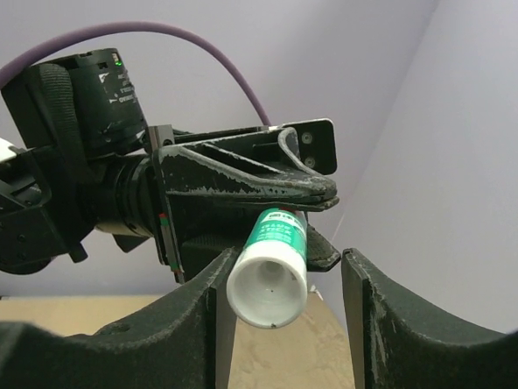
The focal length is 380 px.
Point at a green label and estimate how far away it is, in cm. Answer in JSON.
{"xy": [279, 225], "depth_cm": 12.0}
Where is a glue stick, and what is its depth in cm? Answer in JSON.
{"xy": [266, 280], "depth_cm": 10.2}
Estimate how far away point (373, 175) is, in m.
0.855
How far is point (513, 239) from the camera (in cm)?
57.2
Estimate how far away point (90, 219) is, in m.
0.259
